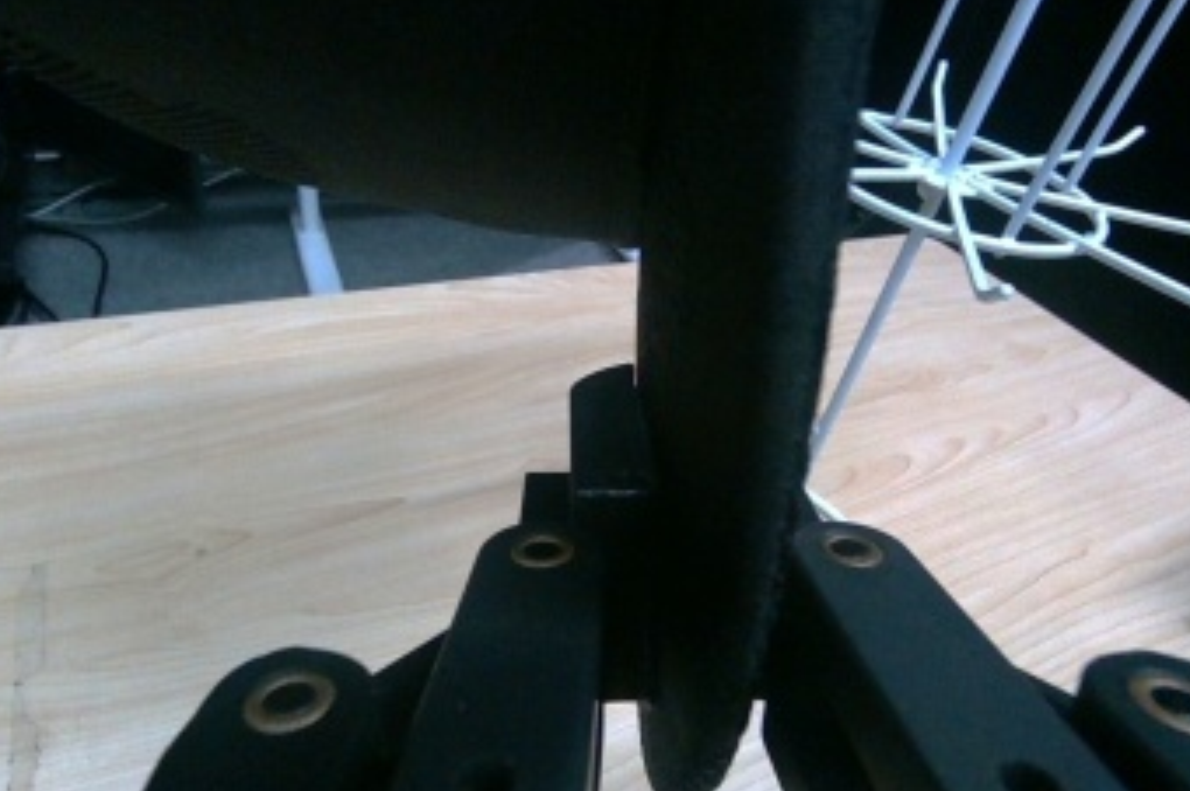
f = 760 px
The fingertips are 20.7 centimeters off the table.
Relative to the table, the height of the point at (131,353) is 0.0 centimeters.
